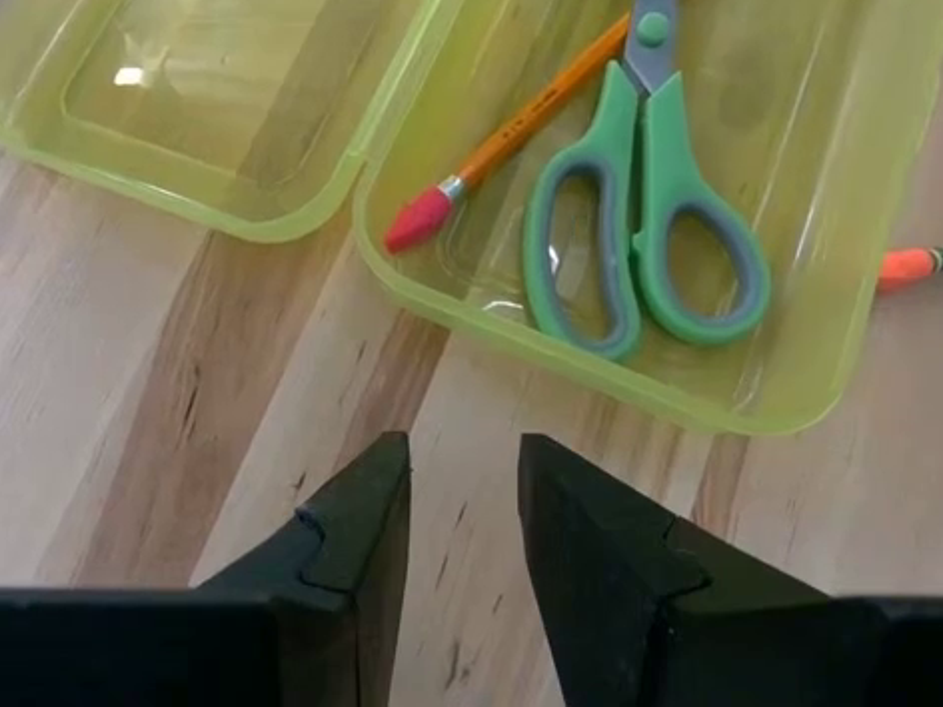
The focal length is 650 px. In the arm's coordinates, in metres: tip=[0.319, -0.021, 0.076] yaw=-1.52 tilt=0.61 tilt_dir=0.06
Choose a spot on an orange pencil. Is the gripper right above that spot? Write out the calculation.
Orange pencil: pixel (422, 216)
Going straight down, the gripper lands at: (453, 492)
Offset right in the picture ≈ -0.009 m
Offset up in the picture ≈ 0.087 m
Picture right, in the arm's axes = (cos(yaw), sin(yaw)) = (cos(-1.52), sin(-1.52)) = (0.051, -0.999)
Picture up, in the arm's axes = (-sin(yaw), cos(yaw)) = (0.999, 0.051)
Move = offset right × picture right + offset up × picture up = -0.009 × (0.051, -0.999) + 0.087 × (0.999, 0.051) = (0.086, 0.013) m
New position = tip + move = (0.319, -0.021) + (0.086, 0.013) = (0.405, -0.008) m
Length of the move = √(0.086² + 0.013²) = 0.087 m
Lined up (within 0.02 m)? 0.087 ≥ 0.02, so no
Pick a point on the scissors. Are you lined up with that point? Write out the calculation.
Scissors: pixel (644, 80)
Going straight down, the gripper lands at: (453, 492)
Offset right in the picture ≈ 0.065 m
Offset up in the picture ≈ 0.133 m
Picture right, in the arm's axes = (cos(yaw), sin(yaw)) = (cos(-1.52), sin(-1.52)) = (0.051, -0.999)
Picture up, in the arm's axes = (-sin(yaw), cos(yaw)) = (0.999, 0.051)
Move = offset right × picture right + offset up × picture up = 0.065 × (0.051, -0.999) + 0.133 × (0.999, 0.051) = (0.136, -0.058) m
New position = tip + move = (0.319, -0.021) + (0.136, -0.058) = (0.455, -0.079) m
Length of the move = √(0.136² + (-0.058)²) = 0.148 m
Lined up (within 0.02 m)? 0.148 ≥ 0.02, so no
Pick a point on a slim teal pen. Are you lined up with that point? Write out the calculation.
Slim teal pen: pixel (912, 266)
Going straight down, the gripper lands at: (453, 492)
Offset right in the picture ≈ 0.145 m
Offset up in the picture ≈ 0.068 m
Picture right, in the arm's axes = (cos(yaw), sin(yaw)) = (cos(-1.52), sin(-1.52)) = (0.051, -0.999)
Picture up, in the arm's axes = (-sin(yaw), cos(yaw)) = (0.999, 0.051)
Move = offset right × picture right + offset up × picture up = 0.145 × (0.051, -0.999) + 0.068 × (0.999, 0.051) = (0.075, -0.141) m
New position = tip + move = (0.319, -0.021) + (0.075, -0.141) = (0.394, -0.162) m
Length of the move = √(0.075² + (-0.141)²) = 0.160 m
Lined up (within 0.02 m)? 0.160 ≥ 0.02, so no
